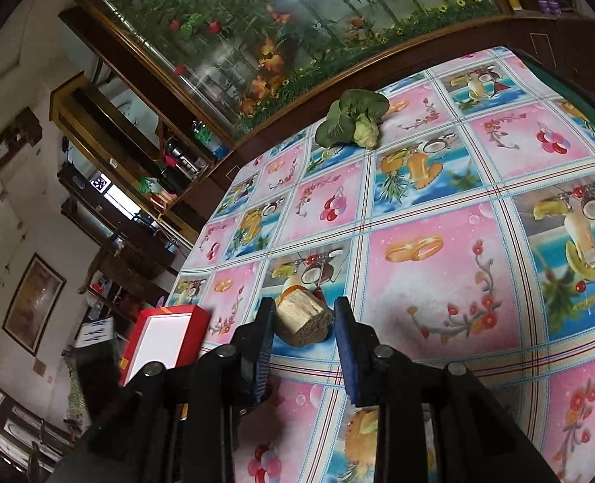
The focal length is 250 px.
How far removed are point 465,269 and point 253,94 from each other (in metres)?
1.396

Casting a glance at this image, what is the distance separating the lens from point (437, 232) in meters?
0.189

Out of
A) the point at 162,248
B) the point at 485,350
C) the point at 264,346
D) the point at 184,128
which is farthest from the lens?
the point at 162,248

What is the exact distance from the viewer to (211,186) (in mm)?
1555

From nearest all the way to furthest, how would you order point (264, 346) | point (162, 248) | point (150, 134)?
point (264, 346) < point (162, 248) < point (150, 134)

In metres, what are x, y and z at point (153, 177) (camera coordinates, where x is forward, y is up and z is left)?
(1.922, 0.585, 1.304)

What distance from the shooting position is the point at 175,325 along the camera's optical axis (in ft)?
1.254

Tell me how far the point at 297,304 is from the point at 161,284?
12.704 feet

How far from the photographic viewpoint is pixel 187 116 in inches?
57.10

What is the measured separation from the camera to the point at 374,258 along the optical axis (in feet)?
0.719

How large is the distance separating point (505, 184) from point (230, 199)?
0.587 metres

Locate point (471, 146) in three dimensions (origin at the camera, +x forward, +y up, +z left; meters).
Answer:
(0.214, 0.108, -0.196)

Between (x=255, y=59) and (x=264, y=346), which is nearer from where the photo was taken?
(x=264, y=346)

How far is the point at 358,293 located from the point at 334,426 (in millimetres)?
114

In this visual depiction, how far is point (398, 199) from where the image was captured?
24.5 centimetres

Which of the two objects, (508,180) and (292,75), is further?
(292,75)

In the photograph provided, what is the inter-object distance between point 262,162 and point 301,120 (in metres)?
0.753

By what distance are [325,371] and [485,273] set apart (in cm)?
14.6

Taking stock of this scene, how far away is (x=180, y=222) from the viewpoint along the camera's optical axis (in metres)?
2.138

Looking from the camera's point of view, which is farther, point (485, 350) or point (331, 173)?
point (331, 173)

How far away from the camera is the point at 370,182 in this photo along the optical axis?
0.294m

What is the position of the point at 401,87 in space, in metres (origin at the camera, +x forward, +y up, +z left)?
(0.366, 0.287, -0.190)

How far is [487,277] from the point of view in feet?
0.449
